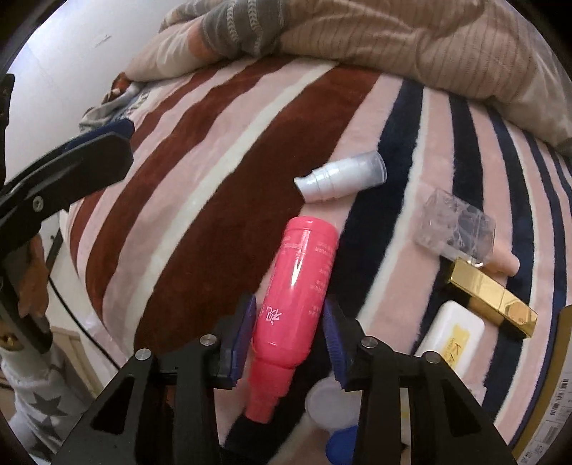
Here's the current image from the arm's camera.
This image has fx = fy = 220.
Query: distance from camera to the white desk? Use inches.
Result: I can't spot any white desk.
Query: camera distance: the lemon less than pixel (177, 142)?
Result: I can't tell, because I don't see any lemon.
Query: What depth does the camera see pixel (243, 100) at? Use inches.
Result: About 9.0 inches from the camera.
Query: Can you see a pink bottle?
Result: yes
